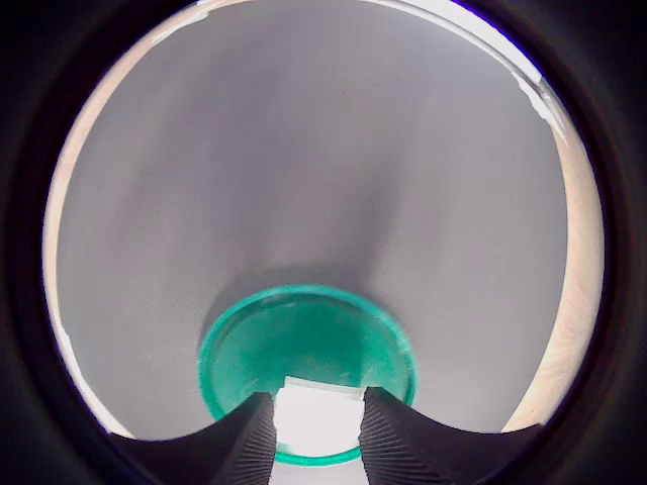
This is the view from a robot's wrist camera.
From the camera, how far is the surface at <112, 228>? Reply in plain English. Maybe 97 millimeters.
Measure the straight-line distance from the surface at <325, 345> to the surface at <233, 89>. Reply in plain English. Approximately 117 millimeters.
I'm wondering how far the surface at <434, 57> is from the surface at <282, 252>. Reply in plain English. 141 millimeters or so.
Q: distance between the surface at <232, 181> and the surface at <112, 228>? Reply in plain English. 74 millimeters
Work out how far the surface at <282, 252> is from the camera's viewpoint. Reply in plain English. Roughly 100 millimeters from the viewpoint.
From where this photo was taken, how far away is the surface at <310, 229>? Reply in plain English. Estimated at 101 millimeters.
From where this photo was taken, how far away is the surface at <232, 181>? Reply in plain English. Approximately 101 millimeters.
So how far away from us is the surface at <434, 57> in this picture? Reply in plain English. It's roughly 109 millimeters from the lens.
